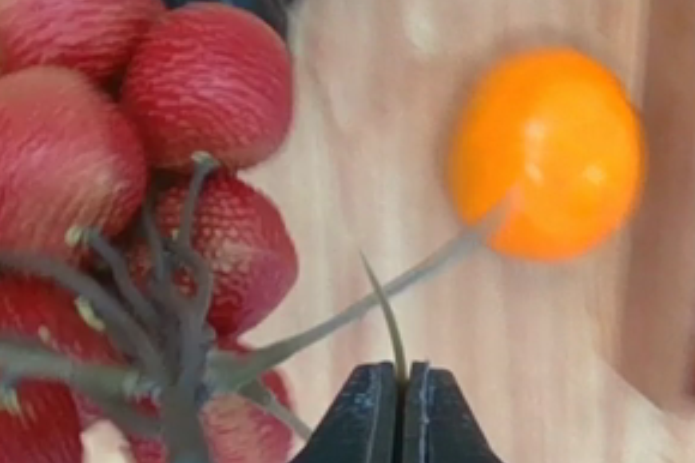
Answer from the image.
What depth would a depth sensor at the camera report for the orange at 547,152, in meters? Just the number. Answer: 0.388
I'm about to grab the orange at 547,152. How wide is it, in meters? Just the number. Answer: 0.075
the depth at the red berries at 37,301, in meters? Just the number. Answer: 0.187
